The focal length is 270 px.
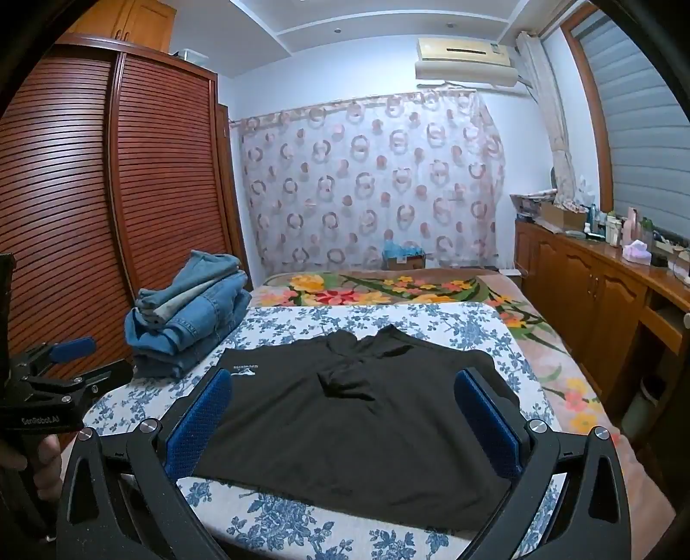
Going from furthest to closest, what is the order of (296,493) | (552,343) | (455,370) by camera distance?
1. (552,343)
2. (455,370)
3. (296,493)

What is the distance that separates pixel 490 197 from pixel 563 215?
0.71 meters

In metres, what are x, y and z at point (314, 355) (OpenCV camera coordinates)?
(-0.046, 0.091, 0.402)

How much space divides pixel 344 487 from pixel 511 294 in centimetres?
122.8

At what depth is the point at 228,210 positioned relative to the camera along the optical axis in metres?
1.40

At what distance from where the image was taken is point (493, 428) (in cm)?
7.3

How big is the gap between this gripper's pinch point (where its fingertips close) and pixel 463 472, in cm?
16.4

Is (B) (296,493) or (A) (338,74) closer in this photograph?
(B) (296,493)

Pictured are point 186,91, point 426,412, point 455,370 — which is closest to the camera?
point 426,412

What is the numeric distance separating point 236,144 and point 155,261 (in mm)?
1754

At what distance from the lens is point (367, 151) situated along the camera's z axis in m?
1.93

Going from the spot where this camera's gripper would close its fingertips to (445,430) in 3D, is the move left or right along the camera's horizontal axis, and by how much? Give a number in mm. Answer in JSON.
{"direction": "right", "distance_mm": 99}

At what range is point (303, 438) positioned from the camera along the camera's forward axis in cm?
25.2

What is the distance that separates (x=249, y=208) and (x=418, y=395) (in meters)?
2.41

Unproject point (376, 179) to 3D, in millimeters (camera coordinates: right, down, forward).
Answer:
(252, -922, 1997)

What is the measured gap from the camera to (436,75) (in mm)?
1473

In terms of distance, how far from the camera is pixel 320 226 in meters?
2.23

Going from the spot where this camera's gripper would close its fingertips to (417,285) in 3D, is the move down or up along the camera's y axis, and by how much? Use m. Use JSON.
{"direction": "up", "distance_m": 0.084}

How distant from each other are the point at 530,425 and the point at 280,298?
1.30 meters

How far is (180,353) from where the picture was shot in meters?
0.38

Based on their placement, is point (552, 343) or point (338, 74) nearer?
point (552, 343)

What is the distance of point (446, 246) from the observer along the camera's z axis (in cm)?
204.4

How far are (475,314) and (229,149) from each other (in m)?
2.41

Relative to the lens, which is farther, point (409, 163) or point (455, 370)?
point (409, 163)

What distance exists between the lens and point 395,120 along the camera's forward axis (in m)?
1.78

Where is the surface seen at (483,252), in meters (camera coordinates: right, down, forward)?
(1.133, -0.351, 1.973)

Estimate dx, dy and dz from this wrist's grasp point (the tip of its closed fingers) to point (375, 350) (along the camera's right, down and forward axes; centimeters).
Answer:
(4.4, 4.4, 25.8)
